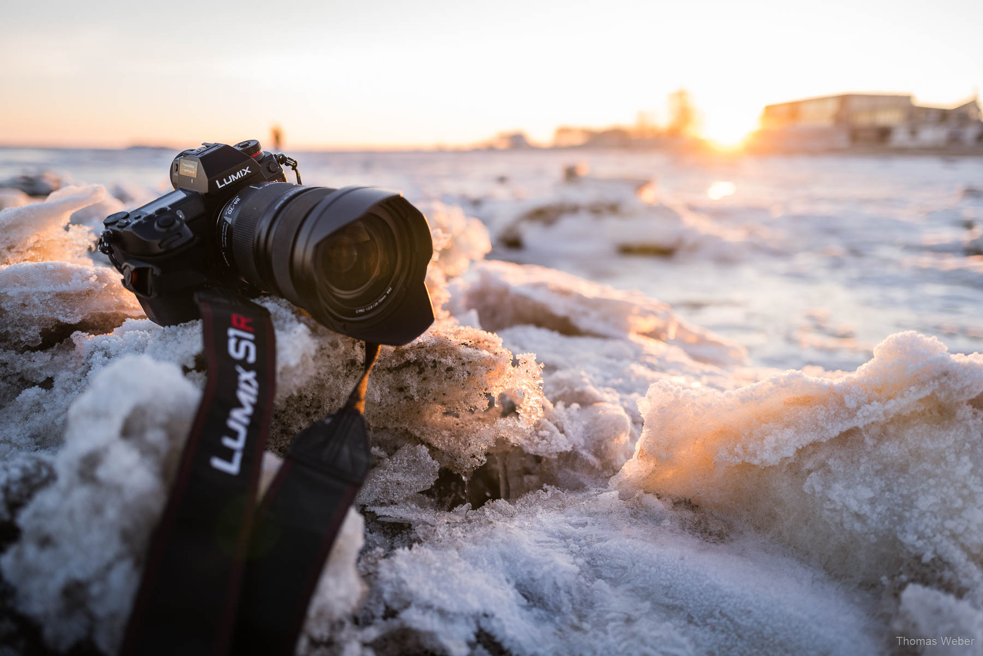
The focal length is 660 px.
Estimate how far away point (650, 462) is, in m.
0.42
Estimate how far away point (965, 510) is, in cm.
33.1
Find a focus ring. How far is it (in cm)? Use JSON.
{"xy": [250, 225], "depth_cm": 39.5}
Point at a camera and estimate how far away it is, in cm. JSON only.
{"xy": [274, 246], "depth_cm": 36.5}
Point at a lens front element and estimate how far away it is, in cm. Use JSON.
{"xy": [358, 261], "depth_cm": 38.2}
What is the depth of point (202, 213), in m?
0.43
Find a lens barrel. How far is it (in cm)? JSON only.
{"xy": [334, 255], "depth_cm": 36.9}
